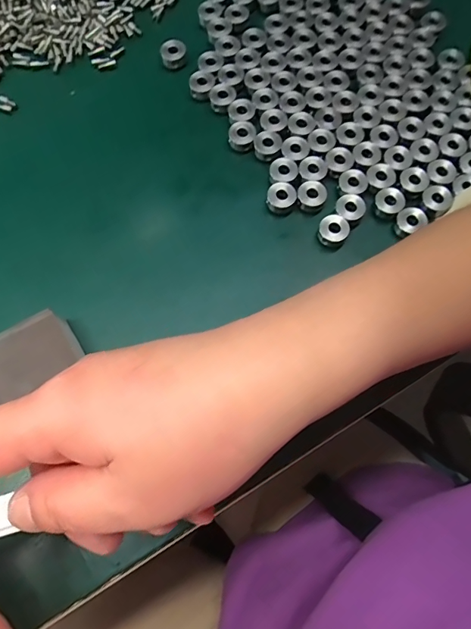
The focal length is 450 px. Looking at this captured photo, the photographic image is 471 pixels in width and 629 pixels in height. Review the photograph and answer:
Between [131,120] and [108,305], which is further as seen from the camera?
[131,120]

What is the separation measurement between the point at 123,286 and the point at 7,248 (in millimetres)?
83

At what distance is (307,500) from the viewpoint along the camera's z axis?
0.422 m

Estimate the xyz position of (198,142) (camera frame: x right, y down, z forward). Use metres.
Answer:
(-0.028, -0.126, 0.329)

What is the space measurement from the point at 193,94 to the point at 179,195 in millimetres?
86

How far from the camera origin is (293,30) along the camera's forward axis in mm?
353

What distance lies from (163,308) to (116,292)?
3.3 centimetres

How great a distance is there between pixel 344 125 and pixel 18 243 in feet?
0.786

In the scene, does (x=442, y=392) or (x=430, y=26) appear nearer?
(x=430, y=26)

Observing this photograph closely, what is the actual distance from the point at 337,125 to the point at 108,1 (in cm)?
22.0

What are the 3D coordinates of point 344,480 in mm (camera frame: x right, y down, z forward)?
(106, 160, 434)

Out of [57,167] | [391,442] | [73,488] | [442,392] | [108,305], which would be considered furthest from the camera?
[391,442]

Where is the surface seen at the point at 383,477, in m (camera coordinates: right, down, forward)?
(0.143, 0.157, 0.432)

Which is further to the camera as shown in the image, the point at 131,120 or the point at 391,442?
the point at 391,442

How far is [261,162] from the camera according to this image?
0.323m

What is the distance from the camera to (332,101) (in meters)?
0.329

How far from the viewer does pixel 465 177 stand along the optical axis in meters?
0.310

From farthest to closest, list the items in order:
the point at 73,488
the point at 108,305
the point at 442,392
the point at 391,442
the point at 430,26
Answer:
the point at 391,442
the point at 442,392
the point at 430,26
the point at 108,305
the point at 73,488

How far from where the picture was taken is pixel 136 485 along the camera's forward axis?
13.6 centimetres

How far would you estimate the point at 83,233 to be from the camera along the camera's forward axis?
0.998 ft

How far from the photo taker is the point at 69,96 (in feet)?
1.129

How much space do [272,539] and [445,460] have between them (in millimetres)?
279

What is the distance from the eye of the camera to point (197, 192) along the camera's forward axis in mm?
318
